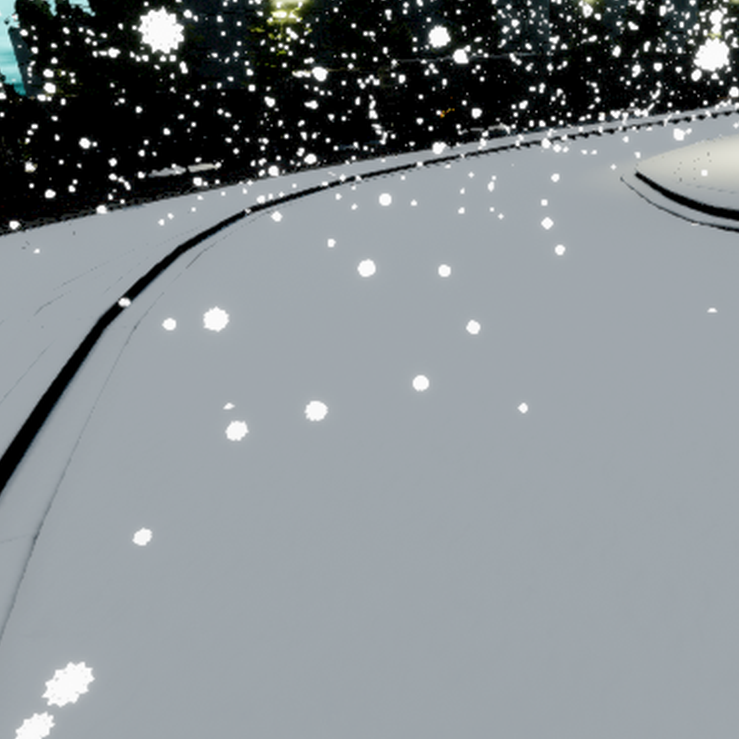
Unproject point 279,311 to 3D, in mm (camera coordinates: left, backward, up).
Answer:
(1215, -9240, 879)

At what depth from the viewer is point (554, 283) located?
27.9ft

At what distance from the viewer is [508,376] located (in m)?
5.99

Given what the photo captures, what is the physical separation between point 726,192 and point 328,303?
8.55 m

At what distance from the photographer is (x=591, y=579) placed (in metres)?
3.48

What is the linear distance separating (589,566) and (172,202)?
22396 mm

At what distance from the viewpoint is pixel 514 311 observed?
25.3ft

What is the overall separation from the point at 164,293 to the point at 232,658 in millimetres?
8611

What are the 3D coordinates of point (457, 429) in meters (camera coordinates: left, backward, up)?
(-0.75, -5.24, -0.47)

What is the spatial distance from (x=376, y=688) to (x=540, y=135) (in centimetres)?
3590

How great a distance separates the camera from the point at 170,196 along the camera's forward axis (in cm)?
2674

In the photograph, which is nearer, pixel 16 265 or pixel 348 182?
pixel 16 265

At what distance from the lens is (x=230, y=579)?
13.5 ft

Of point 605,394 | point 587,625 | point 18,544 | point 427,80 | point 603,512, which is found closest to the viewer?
point 587,625

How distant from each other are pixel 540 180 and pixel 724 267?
11660 millimetres

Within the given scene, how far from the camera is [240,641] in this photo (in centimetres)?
364

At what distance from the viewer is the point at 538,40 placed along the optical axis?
55646mm

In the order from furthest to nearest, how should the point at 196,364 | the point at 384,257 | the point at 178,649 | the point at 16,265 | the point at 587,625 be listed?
the point at 16,265
the point at 384,257
the point at 196,364
the point at 178,649
the point at 587,625

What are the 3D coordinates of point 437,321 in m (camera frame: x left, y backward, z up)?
(-0.88, -7.81, 0.63)

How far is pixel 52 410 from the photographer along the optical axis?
6.97 meters

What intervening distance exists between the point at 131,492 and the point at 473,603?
291cm

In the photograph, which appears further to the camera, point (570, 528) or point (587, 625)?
point (570, 528)
